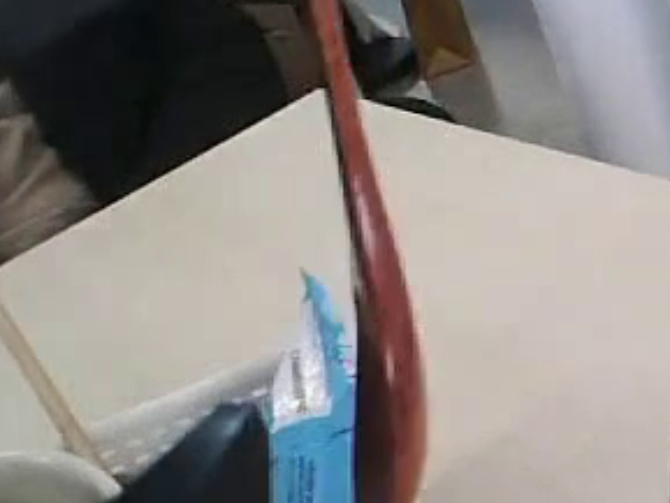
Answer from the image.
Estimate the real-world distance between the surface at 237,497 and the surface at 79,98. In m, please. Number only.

1.101

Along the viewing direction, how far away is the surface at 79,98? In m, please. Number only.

1.163

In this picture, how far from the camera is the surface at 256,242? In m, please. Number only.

0.746

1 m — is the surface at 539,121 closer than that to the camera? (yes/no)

No.

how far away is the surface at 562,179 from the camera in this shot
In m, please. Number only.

0.654

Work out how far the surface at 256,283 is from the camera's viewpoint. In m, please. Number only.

0.696

